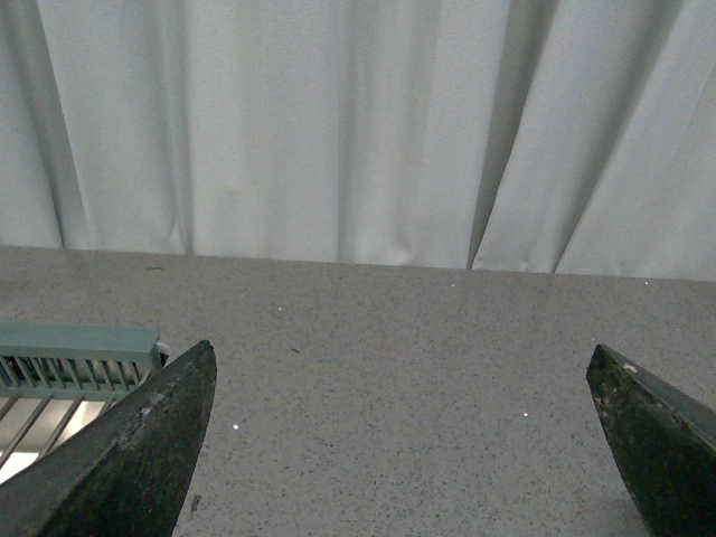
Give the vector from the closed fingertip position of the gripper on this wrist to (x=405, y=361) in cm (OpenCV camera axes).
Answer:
(4.1, 7.5, 38.2)

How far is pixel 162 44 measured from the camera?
50.3cm

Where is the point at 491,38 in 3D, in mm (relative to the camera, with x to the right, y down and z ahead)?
(145, -256, 479)

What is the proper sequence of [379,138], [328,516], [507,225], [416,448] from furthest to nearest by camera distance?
[507,225] → [379,138] → [416,448] → [328,516]

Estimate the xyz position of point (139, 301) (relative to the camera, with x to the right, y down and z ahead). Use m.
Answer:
(-0.269, 0.032, 0.548)

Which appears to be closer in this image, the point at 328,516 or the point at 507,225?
the point at 328,516

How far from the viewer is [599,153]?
22.34 inches

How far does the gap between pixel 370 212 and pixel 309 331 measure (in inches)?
7.43

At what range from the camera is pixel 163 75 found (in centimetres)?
52.1

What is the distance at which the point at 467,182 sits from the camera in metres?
0.568

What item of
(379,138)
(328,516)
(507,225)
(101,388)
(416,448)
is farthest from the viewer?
(507,225)

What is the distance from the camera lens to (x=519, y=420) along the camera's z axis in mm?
430

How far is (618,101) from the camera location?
1.732 ft

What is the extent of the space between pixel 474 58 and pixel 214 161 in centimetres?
33.3

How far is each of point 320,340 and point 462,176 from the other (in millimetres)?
270

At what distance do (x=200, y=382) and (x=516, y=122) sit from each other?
548 mm

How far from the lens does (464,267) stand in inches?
25.44

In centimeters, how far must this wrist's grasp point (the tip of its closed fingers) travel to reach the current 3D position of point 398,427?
33.5

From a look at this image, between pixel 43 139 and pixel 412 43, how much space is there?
0.477 meters

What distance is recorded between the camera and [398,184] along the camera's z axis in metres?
0.578

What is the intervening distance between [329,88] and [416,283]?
271 millimetres

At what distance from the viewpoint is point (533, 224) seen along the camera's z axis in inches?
24.06

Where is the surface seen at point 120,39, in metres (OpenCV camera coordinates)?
(-0.265, -0.263, 0.494)

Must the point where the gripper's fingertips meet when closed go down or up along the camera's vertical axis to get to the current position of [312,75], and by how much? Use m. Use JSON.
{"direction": "up", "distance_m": 0.245}

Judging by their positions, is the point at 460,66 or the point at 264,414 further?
the point at 460,66

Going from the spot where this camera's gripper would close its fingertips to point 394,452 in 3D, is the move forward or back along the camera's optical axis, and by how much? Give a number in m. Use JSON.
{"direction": "forward", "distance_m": 0.289}

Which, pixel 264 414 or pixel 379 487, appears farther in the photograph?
pixel 264 414
